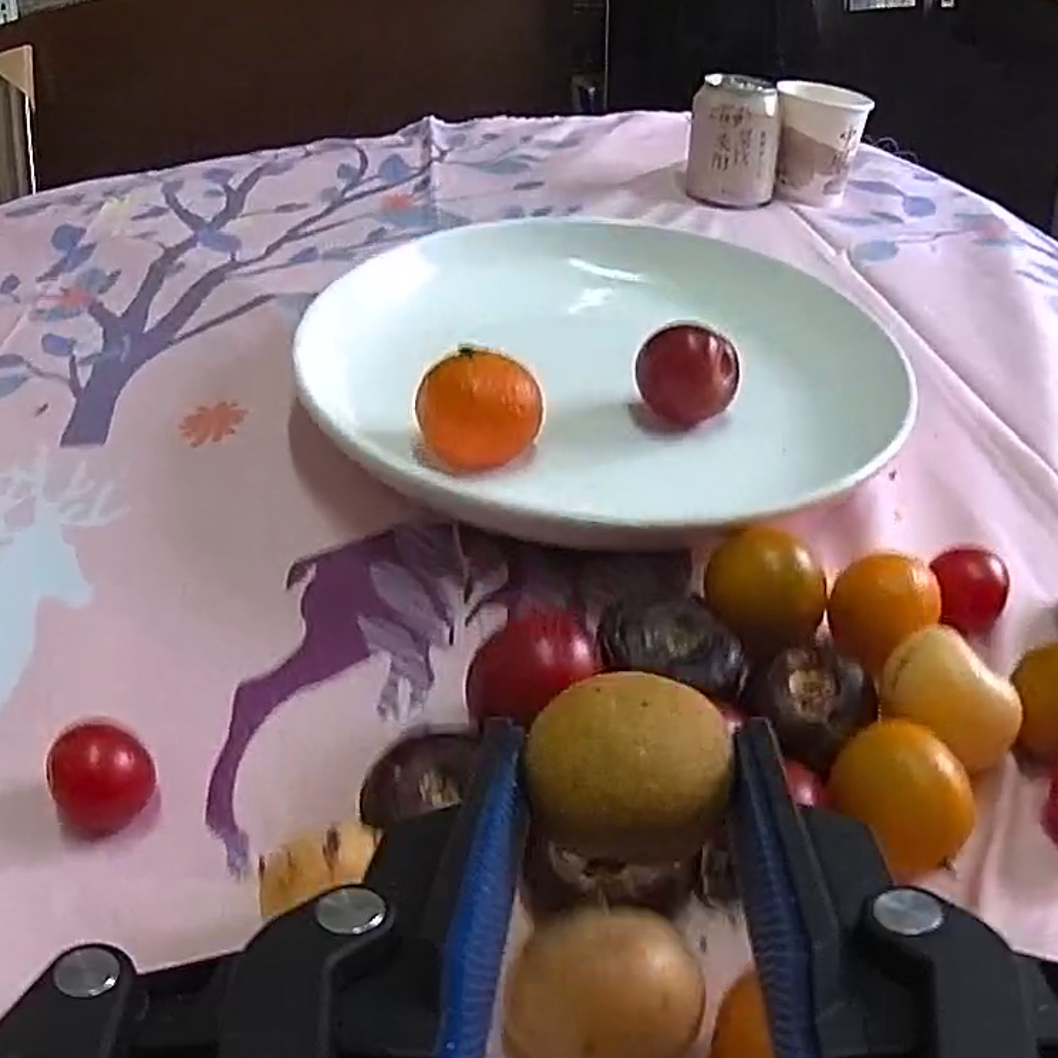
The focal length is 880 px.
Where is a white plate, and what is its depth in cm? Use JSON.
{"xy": [569, 299], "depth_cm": 43.2}
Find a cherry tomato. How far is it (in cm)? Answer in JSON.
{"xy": [688, 369], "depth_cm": 32.9}
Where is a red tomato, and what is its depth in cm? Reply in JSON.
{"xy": [95, 767], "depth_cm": 18.9}
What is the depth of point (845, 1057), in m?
0.064
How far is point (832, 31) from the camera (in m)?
1.238
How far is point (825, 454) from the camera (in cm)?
33.9
